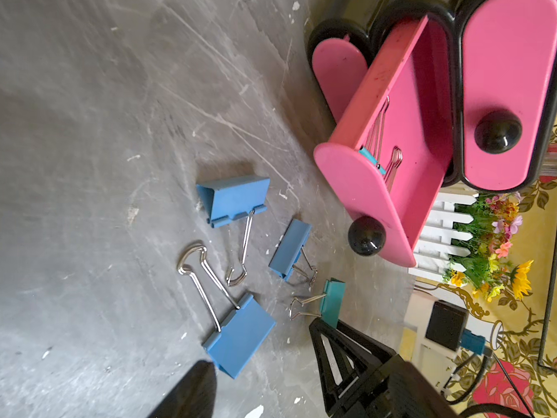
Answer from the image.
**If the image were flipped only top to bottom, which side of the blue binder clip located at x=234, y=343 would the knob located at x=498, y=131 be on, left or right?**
Right.

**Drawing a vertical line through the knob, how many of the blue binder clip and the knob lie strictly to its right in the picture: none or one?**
None.

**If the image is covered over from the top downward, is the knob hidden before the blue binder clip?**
Yes.

